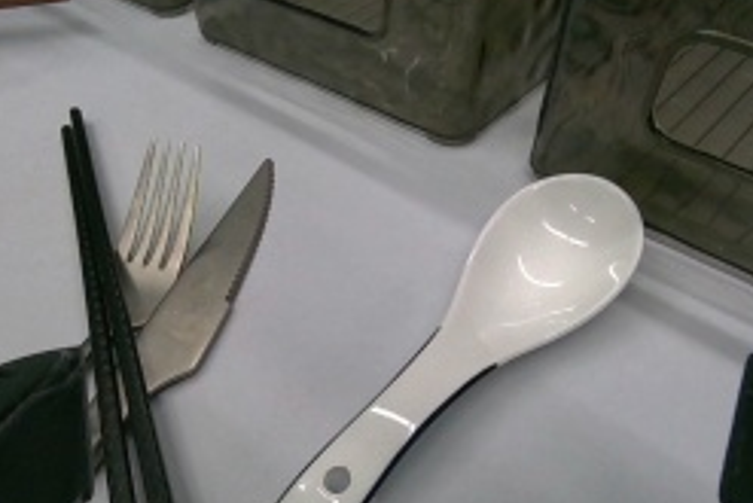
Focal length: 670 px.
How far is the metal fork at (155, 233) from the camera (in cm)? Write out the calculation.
True size ≈ 2.1 cm
Edges: (126, 224), (188, 243)
Apparent size = √((188 - 126)² + (243 - 224)²) = 65 px
Distance from the camera = focal length · true size / apparent size = 670 · 2.1 / 65 = 21.6 cm
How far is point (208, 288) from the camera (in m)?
0.198
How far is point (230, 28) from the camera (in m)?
0.286
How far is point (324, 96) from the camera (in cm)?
26.7
